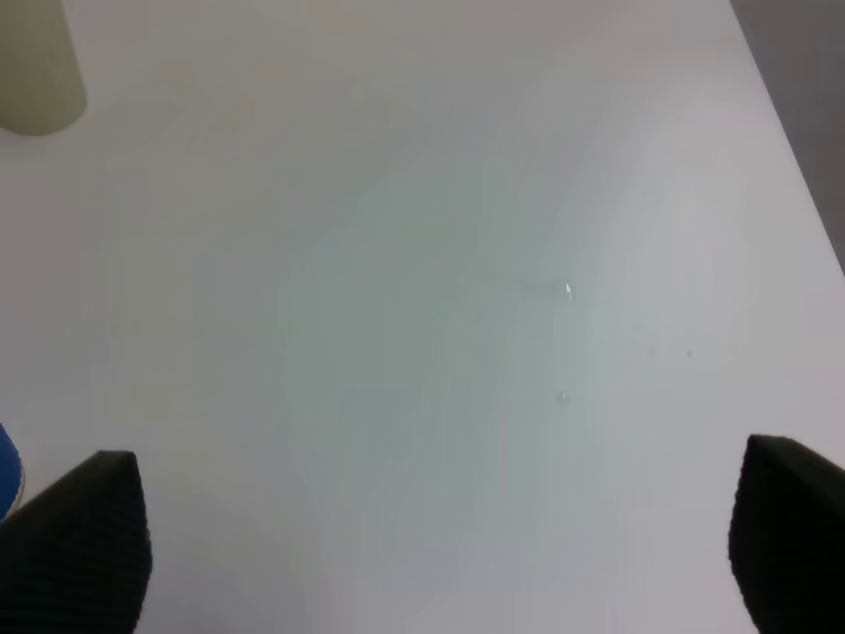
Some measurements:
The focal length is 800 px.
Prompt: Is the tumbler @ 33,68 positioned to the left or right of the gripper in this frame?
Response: left

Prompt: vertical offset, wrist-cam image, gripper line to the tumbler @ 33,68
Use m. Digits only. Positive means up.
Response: 0.030

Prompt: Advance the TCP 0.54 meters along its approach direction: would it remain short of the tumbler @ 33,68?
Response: nope

